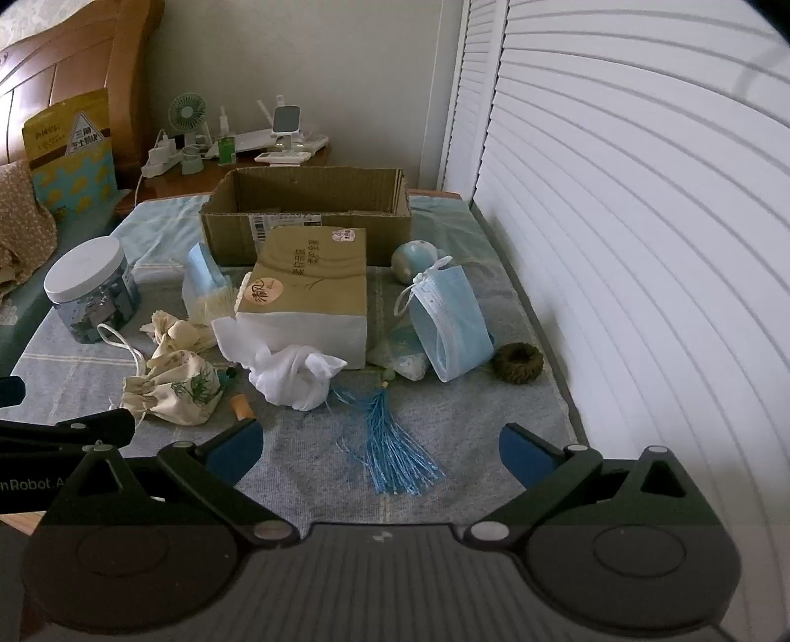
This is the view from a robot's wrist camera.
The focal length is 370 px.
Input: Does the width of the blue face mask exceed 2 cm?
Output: yes
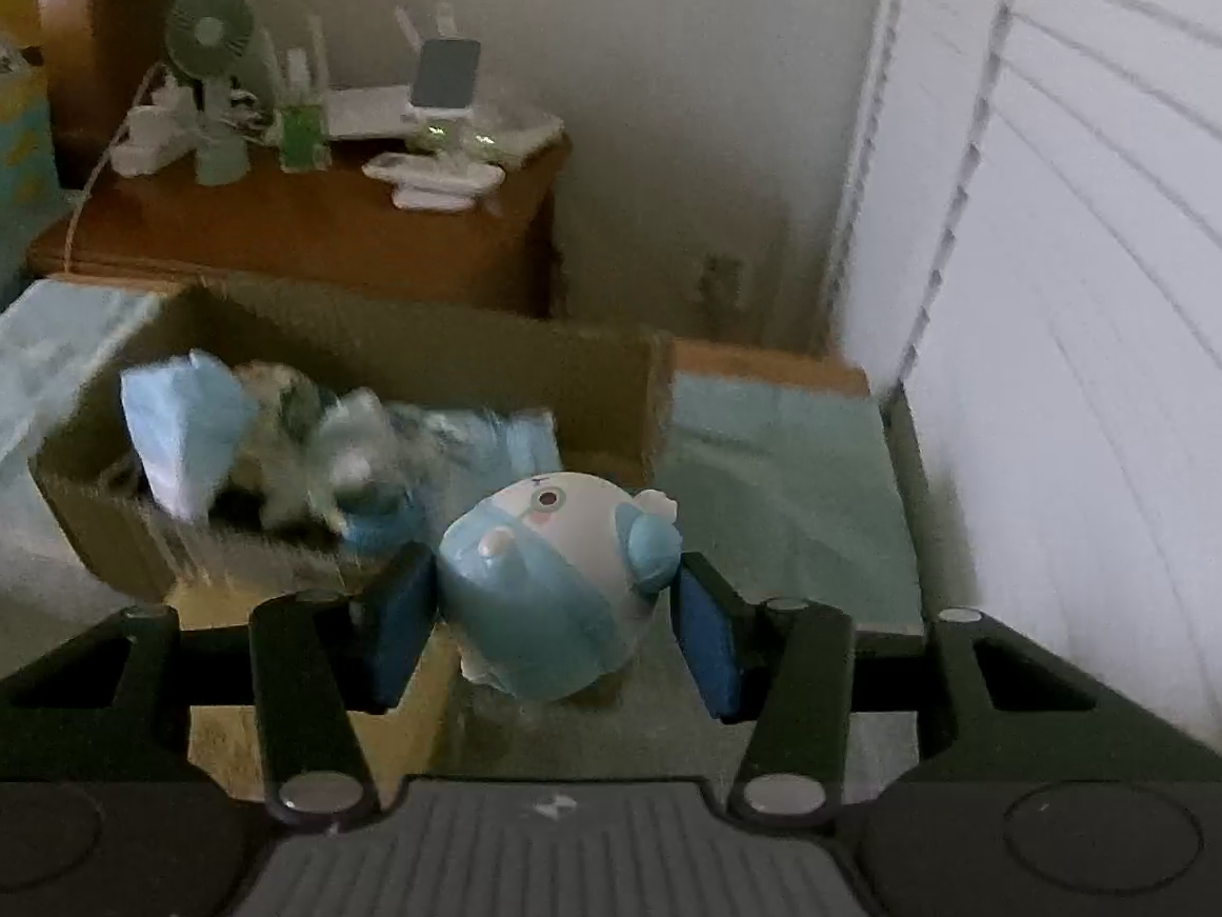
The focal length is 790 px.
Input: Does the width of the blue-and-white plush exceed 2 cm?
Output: yes
